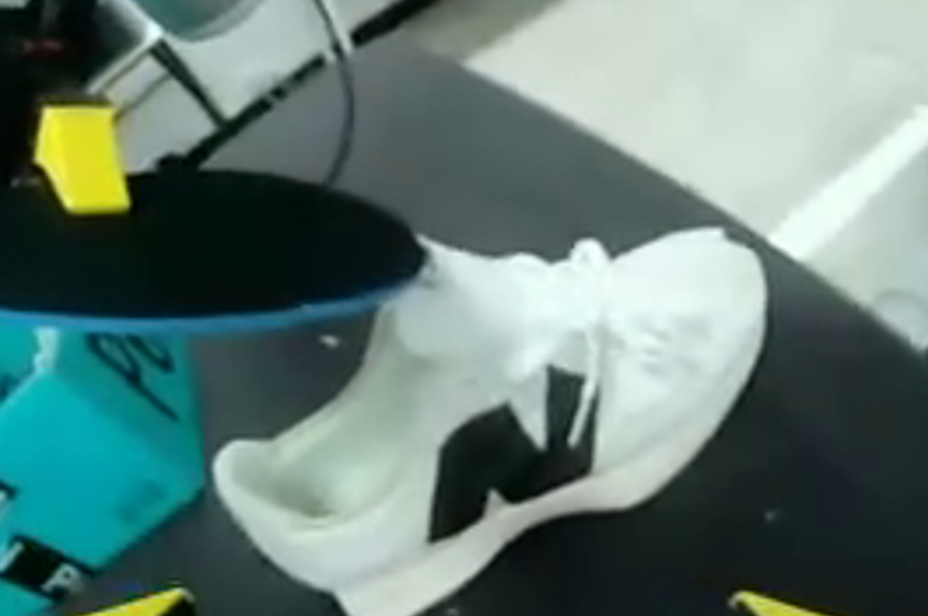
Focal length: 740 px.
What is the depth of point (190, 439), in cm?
54.9
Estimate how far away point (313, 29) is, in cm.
307.6
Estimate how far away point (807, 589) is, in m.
0.283
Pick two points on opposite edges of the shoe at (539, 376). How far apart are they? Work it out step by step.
Actual size ≈ 26.1 cm
Edge pixels: (321, 588), (688, 233)
Size in pixels = sqrt((688 - 321)^2 + (588 - 233)^2) = 511 px
